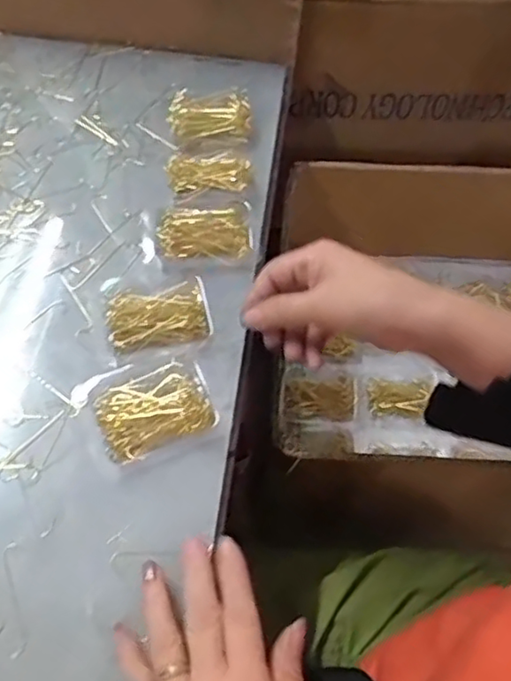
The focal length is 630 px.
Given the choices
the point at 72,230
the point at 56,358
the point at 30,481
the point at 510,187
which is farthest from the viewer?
the point at 510,187

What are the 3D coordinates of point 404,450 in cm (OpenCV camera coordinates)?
(15.9, 11.7, 67.9)

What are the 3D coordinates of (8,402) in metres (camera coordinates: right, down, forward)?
(-0.174, 0.044, 0.445)

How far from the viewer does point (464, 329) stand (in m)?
0.411

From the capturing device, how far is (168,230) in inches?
19.85

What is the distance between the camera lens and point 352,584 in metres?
0.552

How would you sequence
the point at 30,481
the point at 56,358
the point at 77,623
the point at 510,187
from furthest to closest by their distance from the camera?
the point at 510,187
the point at 56,358
the point at 30,481
the point at 77,623

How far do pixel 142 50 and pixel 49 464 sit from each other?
441 millimetres

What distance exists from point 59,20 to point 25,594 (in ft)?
1.840

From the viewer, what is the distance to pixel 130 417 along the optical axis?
0.423 metres

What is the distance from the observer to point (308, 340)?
0.446 m

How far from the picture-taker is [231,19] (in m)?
0.623

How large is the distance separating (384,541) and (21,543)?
394 millimetres

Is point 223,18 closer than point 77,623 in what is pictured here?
No

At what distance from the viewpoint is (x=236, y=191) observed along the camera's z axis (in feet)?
1.772

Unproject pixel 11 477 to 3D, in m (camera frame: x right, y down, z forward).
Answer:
(-0.161, 0.090, 0.417)

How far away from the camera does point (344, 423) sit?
68.3 cm

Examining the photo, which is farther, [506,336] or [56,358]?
[56,358]

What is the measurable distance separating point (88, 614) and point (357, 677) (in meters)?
0.187

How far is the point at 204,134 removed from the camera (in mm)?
575

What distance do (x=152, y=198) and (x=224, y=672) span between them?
375 millimetres

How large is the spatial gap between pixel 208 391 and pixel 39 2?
464mm

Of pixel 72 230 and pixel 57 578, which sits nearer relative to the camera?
pixel 57 578
